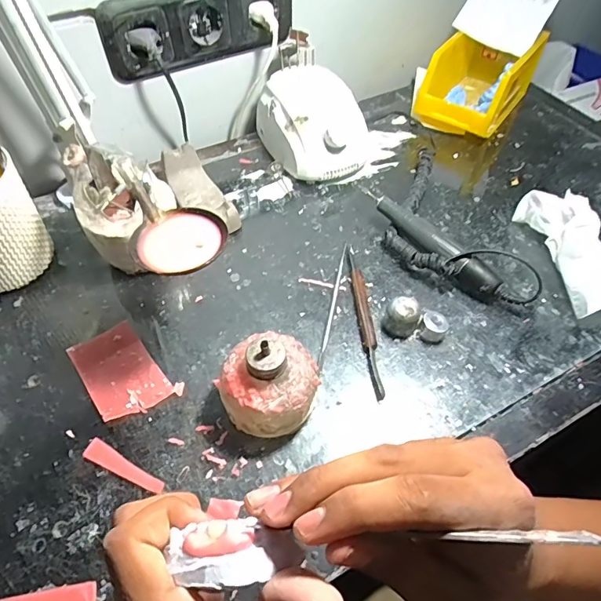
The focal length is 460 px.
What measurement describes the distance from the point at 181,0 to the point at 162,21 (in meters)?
0.029

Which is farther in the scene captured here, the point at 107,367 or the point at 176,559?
the point at 107,367

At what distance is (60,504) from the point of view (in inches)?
12.92

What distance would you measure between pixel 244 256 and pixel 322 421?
19.3 centimetres

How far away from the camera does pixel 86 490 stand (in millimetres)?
334

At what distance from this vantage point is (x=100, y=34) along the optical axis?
46.0 centimetres

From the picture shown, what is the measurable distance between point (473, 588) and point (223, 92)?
1.889 ft

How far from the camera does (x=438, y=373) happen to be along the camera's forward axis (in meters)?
0.396

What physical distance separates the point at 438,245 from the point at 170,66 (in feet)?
1.162

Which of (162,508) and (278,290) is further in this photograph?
(278,290)

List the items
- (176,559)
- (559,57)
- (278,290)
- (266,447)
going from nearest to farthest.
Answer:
(176,559) → (266,447) → (278,290) → (559,57)

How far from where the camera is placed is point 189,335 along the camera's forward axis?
41.7 centimetres

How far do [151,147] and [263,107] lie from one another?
0.148 meters

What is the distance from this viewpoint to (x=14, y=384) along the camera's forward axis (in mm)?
386

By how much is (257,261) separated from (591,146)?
1.528ft

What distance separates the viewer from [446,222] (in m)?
0.505

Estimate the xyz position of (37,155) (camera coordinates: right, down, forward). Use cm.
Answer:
(-29.4, -16.2, 51.0)

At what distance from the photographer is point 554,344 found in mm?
414

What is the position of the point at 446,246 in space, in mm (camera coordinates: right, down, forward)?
(144, -53, 449)

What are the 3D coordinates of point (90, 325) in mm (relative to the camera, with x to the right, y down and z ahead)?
(-194, 23, 423)

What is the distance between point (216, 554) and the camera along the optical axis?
18.7cm

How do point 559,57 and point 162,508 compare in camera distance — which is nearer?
point 162,508

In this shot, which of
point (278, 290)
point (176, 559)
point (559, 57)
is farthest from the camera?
point (559, 57)
